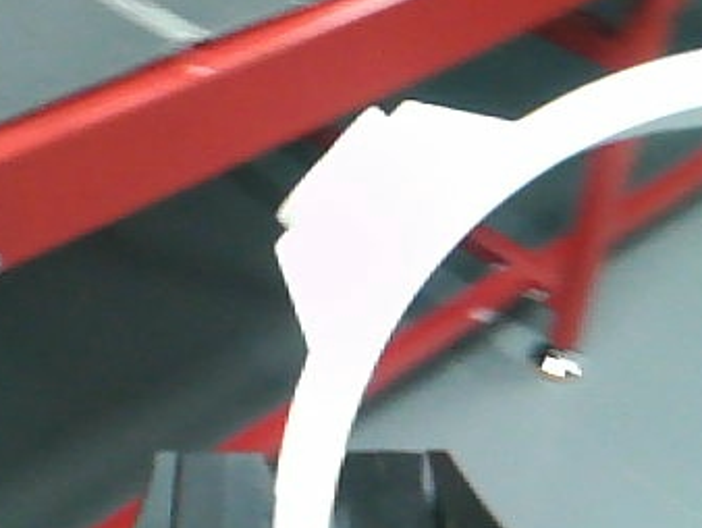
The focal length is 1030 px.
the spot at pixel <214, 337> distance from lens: 5.8ft
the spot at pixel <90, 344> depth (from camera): 5.7ft
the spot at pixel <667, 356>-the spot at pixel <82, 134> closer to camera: the spot at pixel <82, 134>
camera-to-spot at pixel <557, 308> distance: 5.6ft
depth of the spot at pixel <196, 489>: 0.4ft
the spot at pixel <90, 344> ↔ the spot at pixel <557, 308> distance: 2.6ft
